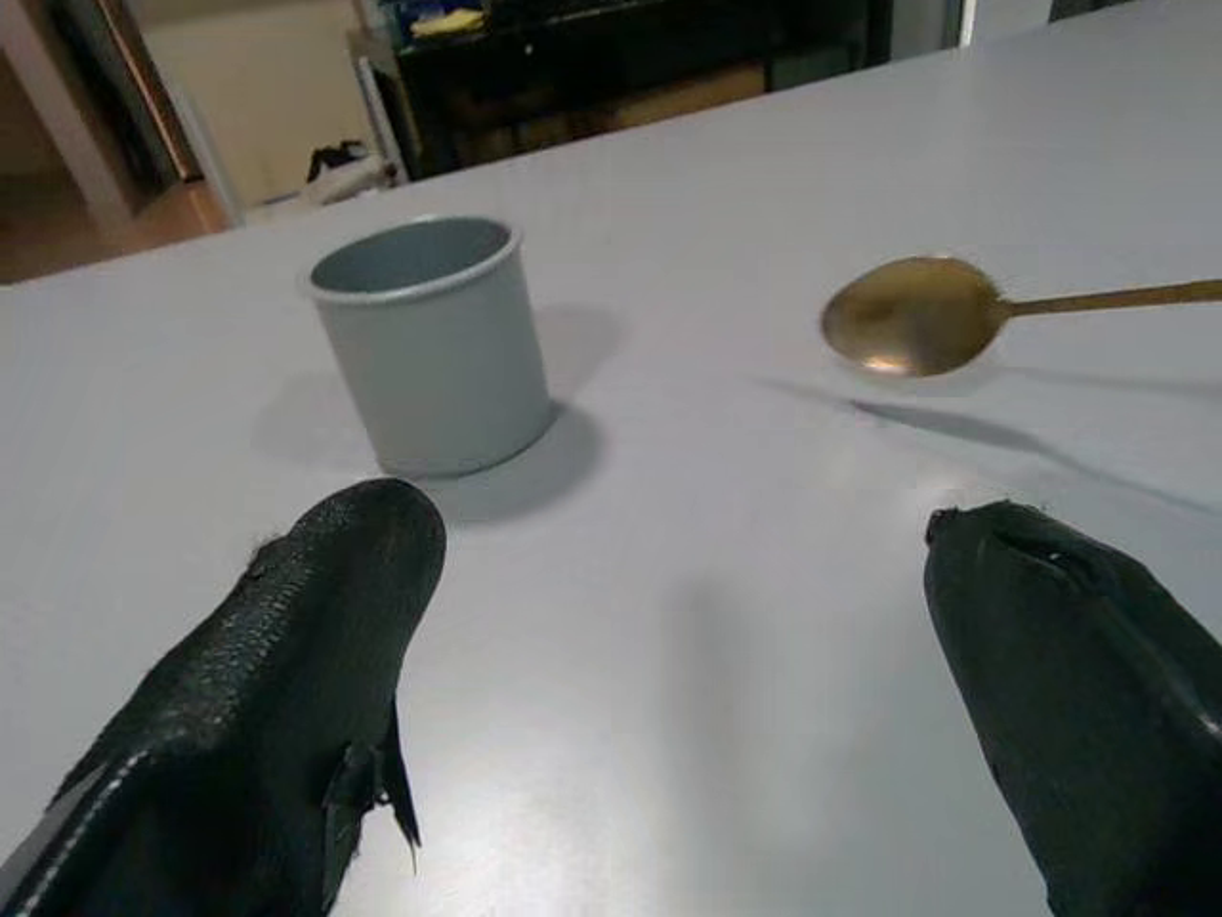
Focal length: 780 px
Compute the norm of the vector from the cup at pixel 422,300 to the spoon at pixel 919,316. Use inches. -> About 6.4in
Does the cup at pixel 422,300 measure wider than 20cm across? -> No
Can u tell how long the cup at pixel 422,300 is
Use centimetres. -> About 10.4cm
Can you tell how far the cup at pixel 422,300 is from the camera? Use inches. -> About 10.2in
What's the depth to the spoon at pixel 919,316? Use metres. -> About 0.251m
